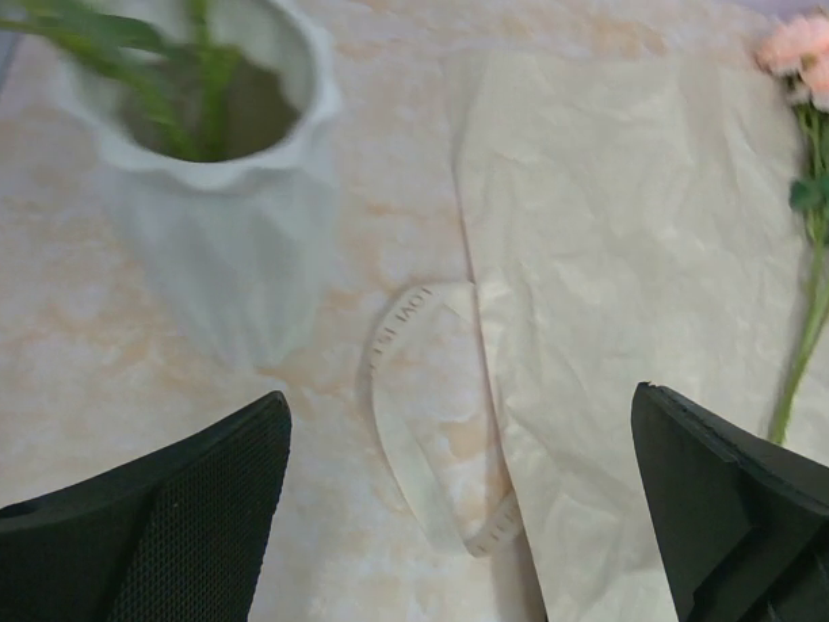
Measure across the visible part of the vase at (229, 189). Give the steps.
Actual size ~ 7.1 cm
Opposite edges: (117, 230), (331, 152)
Size in the image = sqrt((331 - 117)**2 + (230 - 152)**2) = 228 px
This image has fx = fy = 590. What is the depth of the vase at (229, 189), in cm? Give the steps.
Depth = focal length * actual size / size in the image = 590 * 7.1 / 228 = 18.4 cm
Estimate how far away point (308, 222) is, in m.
0.20
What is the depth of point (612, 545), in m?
0.36
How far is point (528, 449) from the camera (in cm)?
38.3
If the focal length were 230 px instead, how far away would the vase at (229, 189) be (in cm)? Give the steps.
Depth = focal length * actual size / size in the image = 230 * 7.1 / 228 = 7.2 cm
